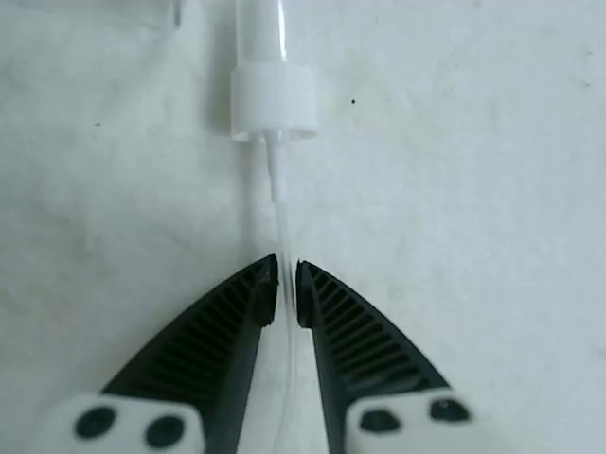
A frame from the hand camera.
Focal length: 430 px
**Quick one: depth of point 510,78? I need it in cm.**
Depth: 15.7 centimetres.

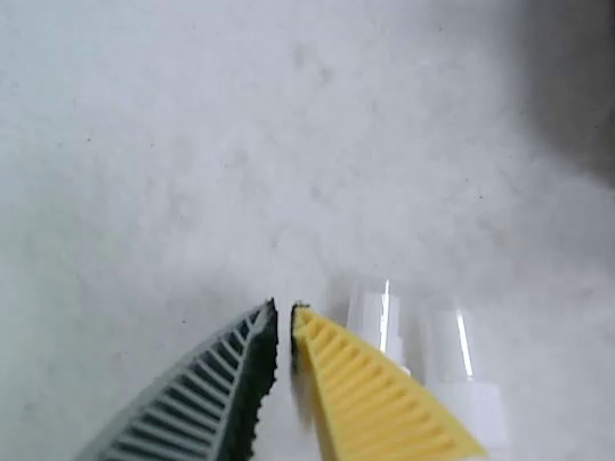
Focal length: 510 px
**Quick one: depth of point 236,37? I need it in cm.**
Depth: 21.6 centimetres.

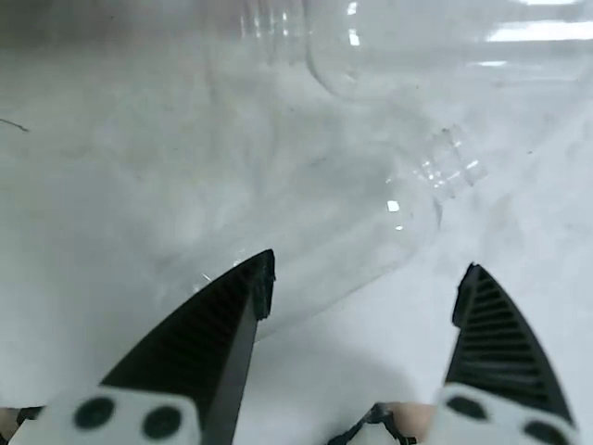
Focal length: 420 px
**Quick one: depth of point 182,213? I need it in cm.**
Depth: 16.6 centimetres.

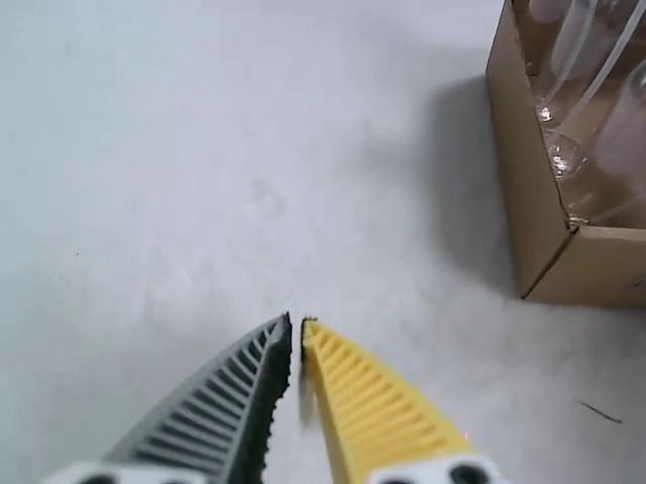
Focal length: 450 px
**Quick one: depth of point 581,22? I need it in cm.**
Depth: 17.6 centimetres.

